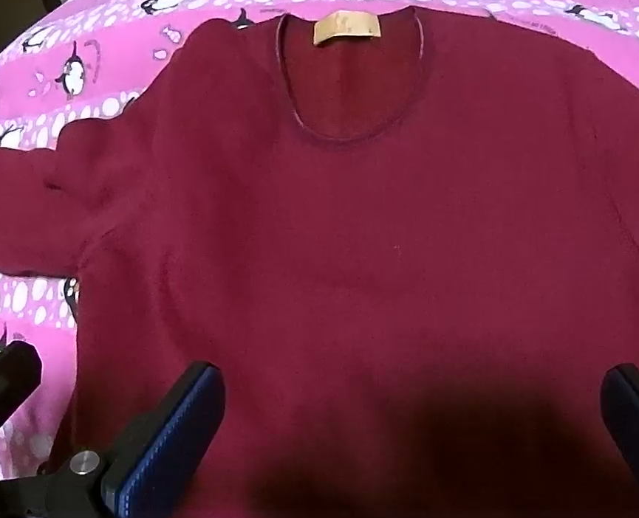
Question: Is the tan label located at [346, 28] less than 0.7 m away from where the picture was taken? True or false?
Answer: True

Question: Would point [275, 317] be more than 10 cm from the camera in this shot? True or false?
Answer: True

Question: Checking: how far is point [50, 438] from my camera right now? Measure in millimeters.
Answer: 238 mm

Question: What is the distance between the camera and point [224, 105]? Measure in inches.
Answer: 10.8 in

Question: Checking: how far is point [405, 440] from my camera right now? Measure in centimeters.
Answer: 18.4 cm

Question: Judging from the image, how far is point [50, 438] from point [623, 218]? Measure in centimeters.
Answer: 36.3 cm

